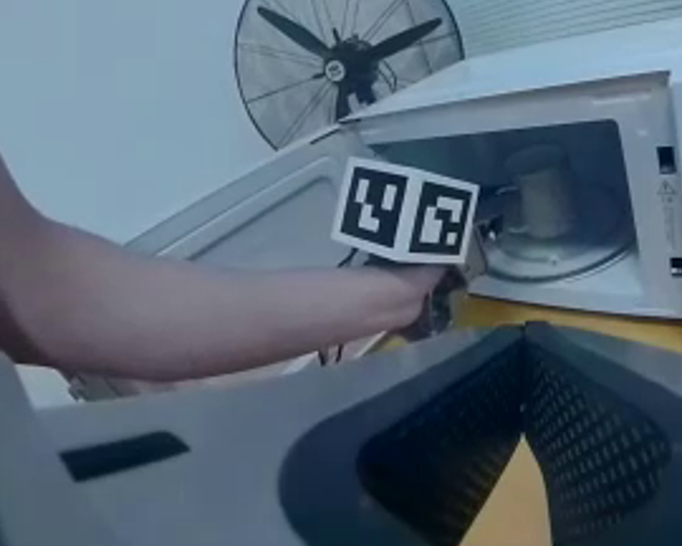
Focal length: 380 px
<question>Q: distance between point (238, 157) and the cup @ (534, 200) (cm)? Return JSON.</question>
<answer>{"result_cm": 126.5}</answer>
<question>Q: distance between point (190, 145) and point (357, 99) (cm)? Return JSON.</question>
<answer>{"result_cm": 62.3}</answer>
<question>Q: distance between point (198, 180) and point (673, 39) (cm)? Return JSON.</question>
<answer>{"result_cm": 148.6}</answer>
<question>Q: distance between point (604, 99) and point (266, 8) (cm)? Return JSON.</question>
<answer>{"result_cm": 120.9}</answer>
<question>Depth check: which is nearer the camera, the cup @ (534, 200) or point (357, 99)? Return JSON.</question>
<answer>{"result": "cup @ (534, 200)"}</answer>
<question>What's the depth of point (190, 145) in this frame (cm)? Return JSON.</question>
<answer>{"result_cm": 140.3}</answer>
<question>Point (198, 180) is how far from the camera (cm)? Return JSON.</question>
<answer>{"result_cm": 144.8}</answer>
<question>Find the depth of point (238, 157). Use cm. Return JSON.</question>
<answer>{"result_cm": 145.2}</answer>
